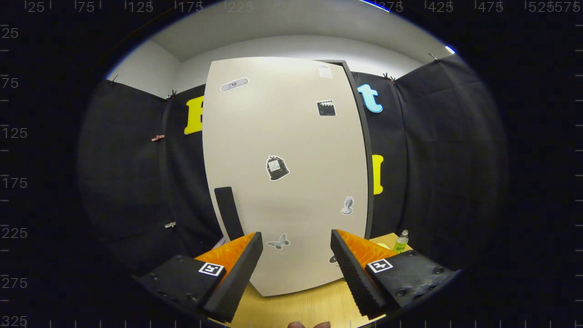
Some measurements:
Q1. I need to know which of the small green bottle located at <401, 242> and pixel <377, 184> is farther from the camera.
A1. pixel <377, 184>

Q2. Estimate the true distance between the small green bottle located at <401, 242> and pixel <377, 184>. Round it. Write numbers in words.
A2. fifty-five centimetres

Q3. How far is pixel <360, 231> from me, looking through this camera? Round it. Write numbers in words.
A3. thirty-six centimetres

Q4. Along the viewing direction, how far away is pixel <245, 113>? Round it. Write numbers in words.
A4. thirty centimetres

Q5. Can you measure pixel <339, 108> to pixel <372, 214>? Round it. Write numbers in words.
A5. thirty-four centimetres

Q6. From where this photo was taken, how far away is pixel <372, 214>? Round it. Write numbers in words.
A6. thirty-six centimetres

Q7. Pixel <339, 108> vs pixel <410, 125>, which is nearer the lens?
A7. pixel <339, 108>

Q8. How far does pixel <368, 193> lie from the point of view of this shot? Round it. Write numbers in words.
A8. thirty-six centimetres

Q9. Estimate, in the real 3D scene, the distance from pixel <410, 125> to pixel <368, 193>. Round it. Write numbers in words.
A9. ninety-seven centimetres

